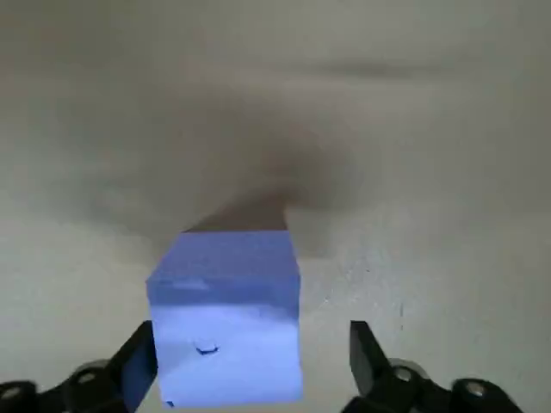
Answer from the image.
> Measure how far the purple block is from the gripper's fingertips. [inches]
1.4 in
